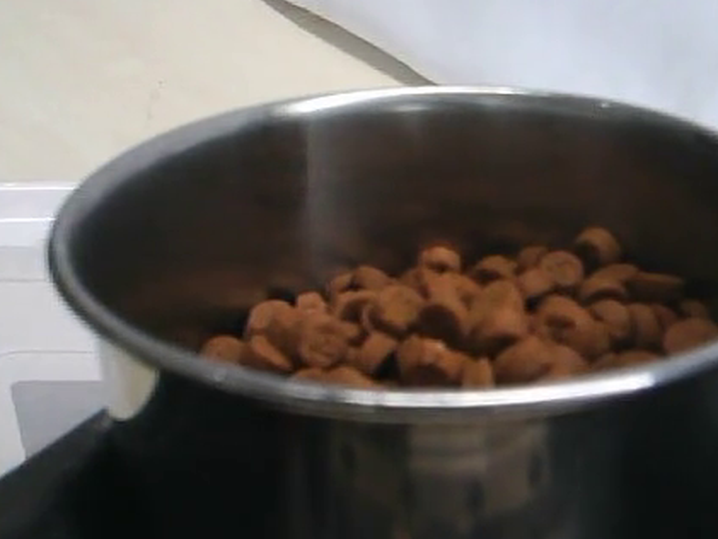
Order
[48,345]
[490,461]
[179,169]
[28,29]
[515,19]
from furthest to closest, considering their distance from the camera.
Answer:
[28,29]
[515,19]
[48,345]
[179,169]
[490,461]

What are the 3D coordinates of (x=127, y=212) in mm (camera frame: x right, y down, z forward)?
(-32, -8, 118)

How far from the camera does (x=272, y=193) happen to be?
0.140 metres

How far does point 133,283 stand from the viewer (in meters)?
0.119

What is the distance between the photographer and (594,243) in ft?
0.451

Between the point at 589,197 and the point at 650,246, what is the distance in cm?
1.3

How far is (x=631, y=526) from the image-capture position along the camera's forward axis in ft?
0.261

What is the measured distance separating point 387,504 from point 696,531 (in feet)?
0.116

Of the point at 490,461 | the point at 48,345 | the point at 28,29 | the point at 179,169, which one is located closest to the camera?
the point at 490,461

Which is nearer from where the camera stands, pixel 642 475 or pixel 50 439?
pixel 642 475

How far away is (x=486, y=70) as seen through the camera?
0.551 m

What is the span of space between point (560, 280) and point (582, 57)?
411 millimetres

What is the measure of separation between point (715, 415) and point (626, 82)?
1.515ft

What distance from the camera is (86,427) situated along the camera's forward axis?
0.105 meters

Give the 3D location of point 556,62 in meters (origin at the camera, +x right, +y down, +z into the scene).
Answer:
(0.124, -0.130, 0.521)

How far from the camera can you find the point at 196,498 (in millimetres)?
85

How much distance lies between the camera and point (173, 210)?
4.98 inches

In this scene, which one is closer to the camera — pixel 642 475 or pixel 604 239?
pixel 642 475

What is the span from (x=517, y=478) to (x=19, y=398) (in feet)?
0.700

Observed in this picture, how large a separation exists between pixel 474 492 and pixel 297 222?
0.079m

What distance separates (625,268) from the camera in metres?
0.133

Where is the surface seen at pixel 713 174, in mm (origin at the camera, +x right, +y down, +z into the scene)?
(52, -14, 121)
